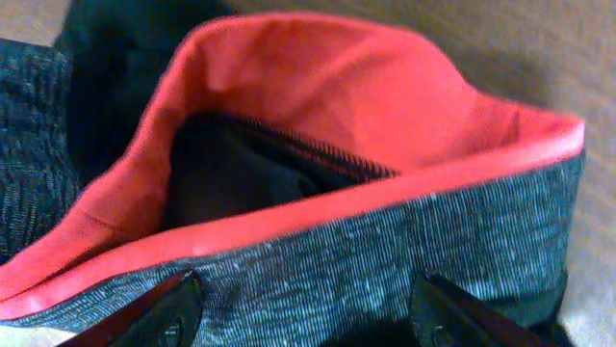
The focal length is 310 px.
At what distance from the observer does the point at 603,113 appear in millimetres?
116

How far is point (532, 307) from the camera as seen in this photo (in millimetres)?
99

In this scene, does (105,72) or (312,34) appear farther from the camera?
(105,72)

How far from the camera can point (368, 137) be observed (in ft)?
0.422

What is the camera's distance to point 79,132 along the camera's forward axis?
0.154 meters

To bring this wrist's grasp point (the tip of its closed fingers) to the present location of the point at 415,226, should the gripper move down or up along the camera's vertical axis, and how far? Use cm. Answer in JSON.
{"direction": "up", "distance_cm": 1.9}

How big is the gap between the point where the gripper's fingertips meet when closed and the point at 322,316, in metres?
0.013

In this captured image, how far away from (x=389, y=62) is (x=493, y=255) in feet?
0.248

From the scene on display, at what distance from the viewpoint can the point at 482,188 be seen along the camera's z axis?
0.298 ft

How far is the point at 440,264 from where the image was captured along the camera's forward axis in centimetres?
9.5

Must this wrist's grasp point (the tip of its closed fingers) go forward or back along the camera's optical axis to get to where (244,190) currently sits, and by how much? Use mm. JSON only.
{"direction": "forward", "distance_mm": 29}

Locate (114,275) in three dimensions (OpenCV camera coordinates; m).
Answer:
(-0.056, 0.030, 0.090)

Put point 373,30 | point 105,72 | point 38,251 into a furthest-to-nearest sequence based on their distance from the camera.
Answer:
point 105,72
point 373,30
point 38,251

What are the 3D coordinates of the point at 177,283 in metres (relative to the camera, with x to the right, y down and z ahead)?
(-0.034, 0.029, 0.082)

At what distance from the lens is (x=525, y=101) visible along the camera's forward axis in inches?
4.87

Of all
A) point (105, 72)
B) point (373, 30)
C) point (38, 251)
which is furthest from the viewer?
point (105, 72)

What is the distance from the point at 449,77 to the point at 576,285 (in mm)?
101

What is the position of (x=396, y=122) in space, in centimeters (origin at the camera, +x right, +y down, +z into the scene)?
(3.6, -2.0, 12.4)

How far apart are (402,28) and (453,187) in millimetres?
79

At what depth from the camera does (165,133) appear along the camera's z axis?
0.115 meters

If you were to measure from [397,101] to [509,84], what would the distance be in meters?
0.046

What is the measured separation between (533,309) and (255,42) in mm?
132

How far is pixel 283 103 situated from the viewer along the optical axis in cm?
13.3

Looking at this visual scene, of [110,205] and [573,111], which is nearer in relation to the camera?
[110,205]

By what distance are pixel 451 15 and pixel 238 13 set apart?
99 mm

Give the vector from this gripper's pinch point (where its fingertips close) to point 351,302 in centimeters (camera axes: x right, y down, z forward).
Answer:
(1.5, 0.6, 0.4)
